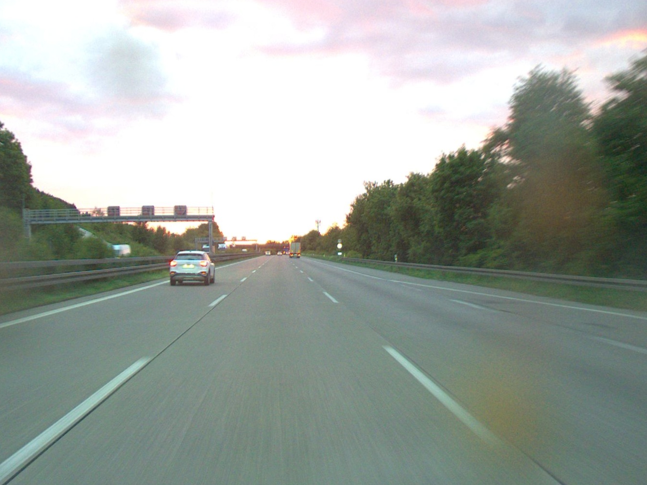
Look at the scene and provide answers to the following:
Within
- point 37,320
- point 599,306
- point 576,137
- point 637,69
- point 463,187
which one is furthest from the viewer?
point 463,187

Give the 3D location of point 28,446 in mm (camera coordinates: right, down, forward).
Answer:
(-2347, 1548, 6122)

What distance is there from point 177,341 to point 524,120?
3954cm

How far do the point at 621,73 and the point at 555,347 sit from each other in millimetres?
22033

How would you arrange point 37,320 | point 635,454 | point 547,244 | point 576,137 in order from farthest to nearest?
point 547,244 > point 576,137 > point 37,320 > point 635,454

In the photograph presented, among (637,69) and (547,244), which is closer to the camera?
(637,69)

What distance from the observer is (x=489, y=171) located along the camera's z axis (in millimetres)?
58966

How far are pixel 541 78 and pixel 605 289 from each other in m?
26.9

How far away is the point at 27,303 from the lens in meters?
21.3

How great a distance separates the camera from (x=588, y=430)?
7031mm

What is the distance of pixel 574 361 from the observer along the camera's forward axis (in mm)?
11177

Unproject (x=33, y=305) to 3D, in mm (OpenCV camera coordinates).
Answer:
(-7933, 1647, 21040)

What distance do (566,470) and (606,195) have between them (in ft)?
102

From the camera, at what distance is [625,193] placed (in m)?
32.6

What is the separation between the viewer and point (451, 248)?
61.3 meters

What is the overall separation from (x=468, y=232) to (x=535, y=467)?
53264mm

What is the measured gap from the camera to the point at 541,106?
4818 cm

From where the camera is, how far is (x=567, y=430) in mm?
6994

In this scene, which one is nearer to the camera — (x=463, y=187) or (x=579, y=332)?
(x=579, y=332)

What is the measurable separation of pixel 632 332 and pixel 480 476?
11.2 metres

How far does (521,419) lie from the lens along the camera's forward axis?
7.40 metres

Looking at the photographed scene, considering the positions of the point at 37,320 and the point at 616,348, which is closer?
the point at 616,348

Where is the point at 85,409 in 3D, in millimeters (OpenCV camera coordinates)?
(-2321, 1558, 7525)
